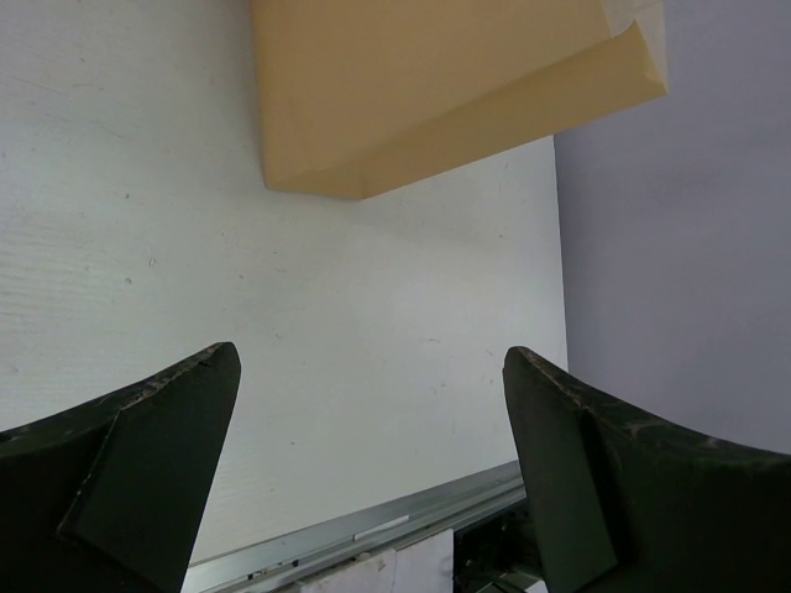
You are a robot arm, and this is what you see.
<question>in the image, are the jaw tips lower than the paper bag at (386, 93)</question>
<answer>Yes.</answer>
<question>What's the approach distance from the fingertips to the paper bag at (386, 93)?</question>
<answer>Roughly 0.196 m.</answer>
